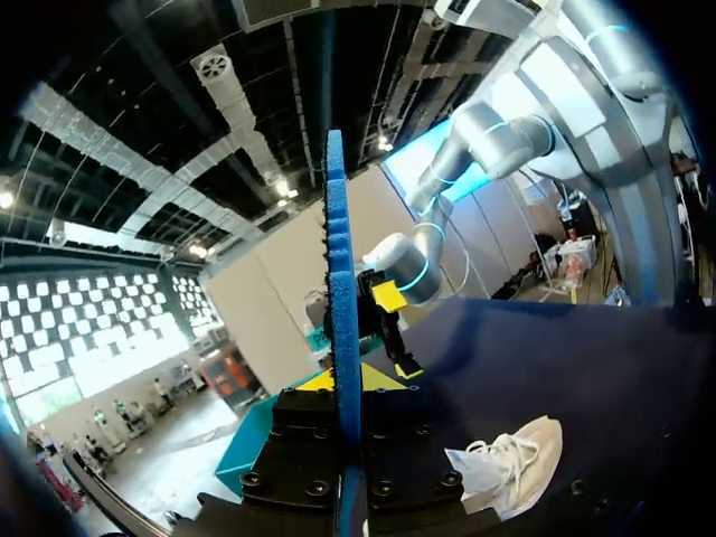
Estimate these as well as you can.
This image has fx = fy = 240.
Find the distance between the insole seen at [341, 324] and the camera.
That's 0.068 m.
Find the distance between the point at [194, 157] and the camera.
That's 3.784 m.
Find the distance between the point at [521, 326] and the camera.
That's 0.510 m.
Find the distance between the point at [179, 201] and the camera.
That's 4.604 m.
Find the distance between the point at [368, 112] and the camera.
That's 5.428 m.
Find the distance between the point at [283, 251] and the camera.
That's 2.371 m.
